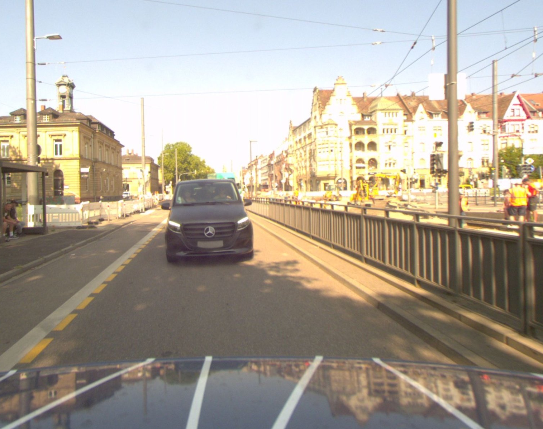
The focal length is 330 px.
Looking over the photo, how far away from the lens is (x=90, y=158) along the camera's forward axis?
40.2 metres

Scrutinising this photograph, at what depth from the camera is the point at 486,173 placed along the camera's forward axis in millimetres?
80433

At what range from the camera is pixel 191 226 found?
20.8 ft

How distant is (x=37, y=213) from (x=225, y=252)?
9973 millimetres

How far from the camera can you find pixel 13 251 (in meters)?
8.19

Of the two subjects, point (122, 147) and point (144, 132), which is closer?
point (144, 132)

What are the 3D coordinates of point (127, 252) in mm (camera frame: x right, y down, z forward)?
(-4184, 1102, 8891)

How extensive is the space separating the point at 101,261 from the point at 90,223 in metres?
8.47

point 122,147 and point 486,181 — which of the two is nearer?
point 122,147

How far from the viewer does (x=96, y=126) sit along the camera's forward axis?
4246 cm

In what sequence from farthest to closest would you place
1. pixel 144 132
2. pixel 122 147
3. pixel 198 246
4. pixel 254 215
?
pixel 122 147 > pixel 144 132 > pixel 254 215 > pixel 198 246

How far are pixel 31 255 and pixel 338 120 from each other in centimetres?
7087

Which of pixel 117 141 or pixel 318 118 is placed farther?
pixel 318 118

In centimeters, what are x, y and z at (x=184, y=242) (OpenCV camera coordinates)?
(-177, 57, 637)

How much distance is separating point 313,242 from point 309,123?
7627 centimetres

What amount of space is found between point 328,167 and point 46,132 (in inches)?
2124

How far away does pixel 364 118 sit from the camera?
73.5 m

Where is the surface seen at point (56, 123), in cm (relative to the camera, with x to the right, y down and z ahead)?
(-2647, -1107, 3524)

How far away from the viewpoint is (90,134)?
1569 inches

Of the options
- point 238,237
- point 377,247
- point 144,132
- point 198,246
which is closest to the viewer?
point 377,247

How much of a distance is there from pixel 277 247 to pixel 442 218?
52.5ft

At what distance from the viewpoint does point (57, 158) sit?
118 ft

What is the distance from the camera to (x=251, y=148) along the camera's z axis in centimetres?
2101
